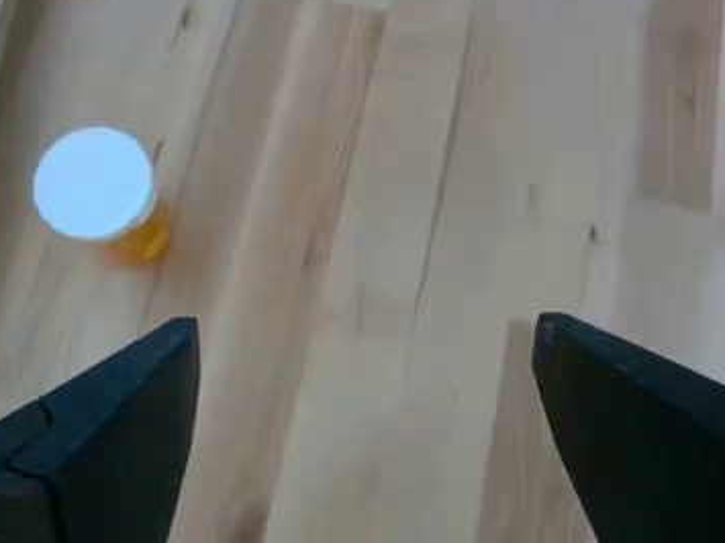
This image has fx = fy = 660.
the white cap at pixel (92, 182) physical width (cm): 5
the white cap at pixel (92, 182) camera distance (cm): 25
